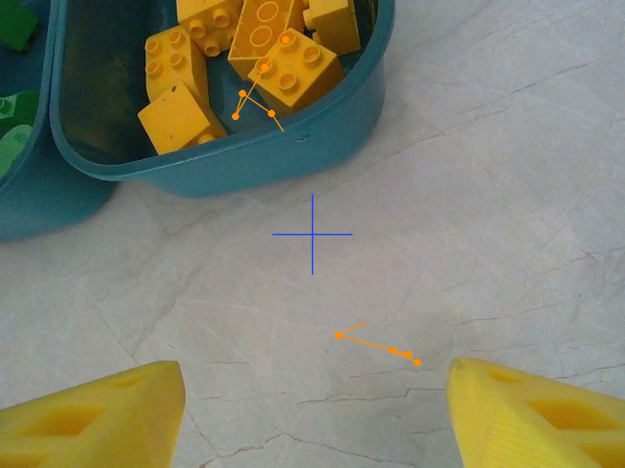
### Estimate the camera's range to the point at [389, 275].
18.0 centimetres.

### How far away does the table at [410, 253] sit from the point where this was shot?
17.9 centimetres.

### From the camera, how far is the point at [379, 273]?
18.1 centimetres.

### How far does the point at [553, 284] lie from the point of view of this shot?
15.8 centimetres.

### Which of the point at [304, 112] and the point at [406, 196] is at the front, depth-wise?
The point at [304, 112].

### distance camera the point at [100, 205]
23.9 centimetres.

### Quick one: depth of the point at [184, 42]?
22.8 centimetres.

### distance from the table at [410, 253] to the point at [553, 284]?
5.9 centimetres.

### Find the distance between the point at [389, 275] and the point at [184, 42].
18.2 centimetres.

